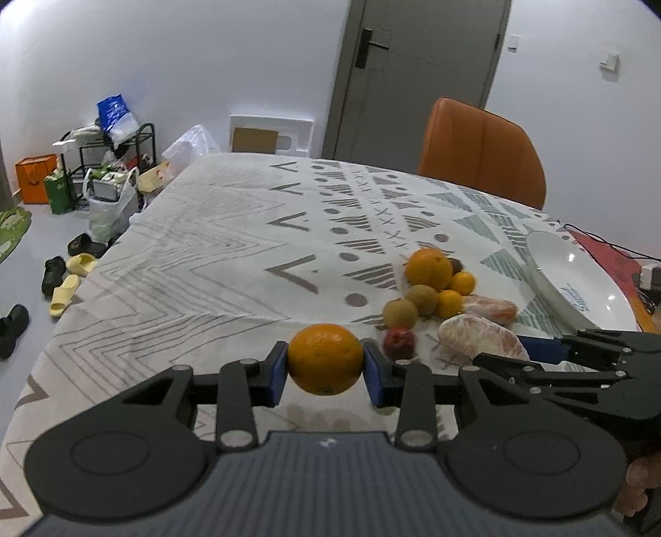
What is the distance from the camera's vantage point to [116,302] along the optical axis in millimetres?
198

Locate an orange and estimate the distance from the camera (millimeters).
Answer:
(325, 358), 129 millimeters

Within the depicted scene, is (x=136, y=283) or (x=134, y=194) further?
(x=134, y=194)

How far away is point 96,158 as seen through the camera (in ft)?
4.648

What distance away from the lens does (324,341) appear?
132mm

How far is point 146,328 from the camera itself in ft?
0.619

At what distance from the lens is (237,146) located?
1.537 metres

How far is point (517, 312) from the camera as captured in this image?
0.273m

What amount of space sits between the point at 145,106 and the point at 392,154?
4.883 feet

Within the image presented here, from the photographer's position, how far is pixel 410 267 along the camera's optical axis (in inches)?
10.54

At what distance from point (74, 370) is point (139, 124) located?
72.48 inches

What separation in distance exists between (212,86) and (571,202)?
5.925ft

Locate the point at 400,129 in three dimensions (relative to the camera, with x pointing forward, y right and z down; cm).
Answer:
(157.4, 41.8, -83.2)

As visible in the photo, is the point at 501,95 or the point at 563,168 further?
the point at 501,95

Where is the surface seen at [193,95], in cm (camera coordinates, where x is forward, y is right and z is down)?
(135.9, -73.7, -98.9)

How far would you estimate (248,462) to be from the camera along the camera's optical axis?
51mm

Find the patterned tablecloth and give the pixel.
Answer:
[207, 264]

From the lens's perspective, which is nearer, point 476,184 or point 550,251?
point 550,251

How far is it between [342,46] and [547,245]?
4.848ft
